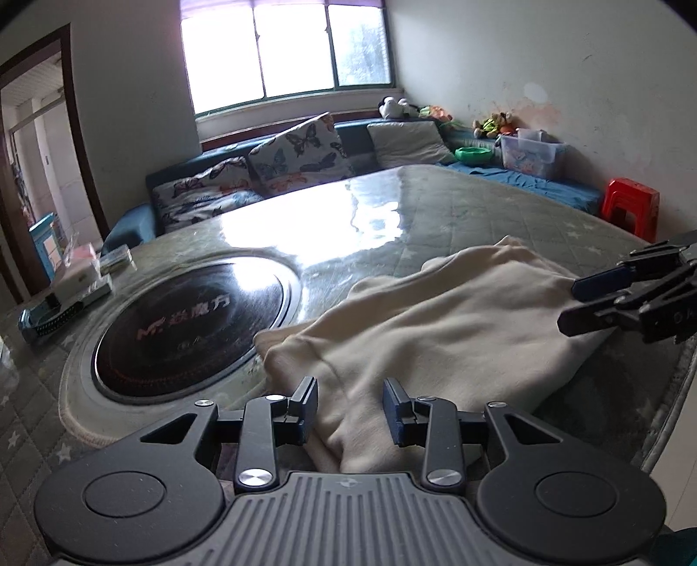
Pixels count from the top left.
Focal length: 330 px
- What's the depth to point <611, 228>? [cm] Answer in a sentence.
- Measured from the camera, point <611, 228> is 37.7 centimetres away.
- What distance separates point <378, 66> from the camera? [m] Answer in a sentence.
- Point <378, 66> appears at a camera distance of 2.638 metres.
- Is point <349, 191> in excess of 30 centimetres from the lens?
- Yes.
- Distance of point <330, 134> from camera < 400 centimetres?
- Yes.
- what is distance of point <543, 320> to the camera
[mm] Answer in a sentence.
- The range from the camera to point <543, 320> is 211 millimetres.
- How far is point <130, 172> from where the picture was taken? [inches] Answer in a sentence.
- Point <130, 172> is at a depth of 62.4 inches.
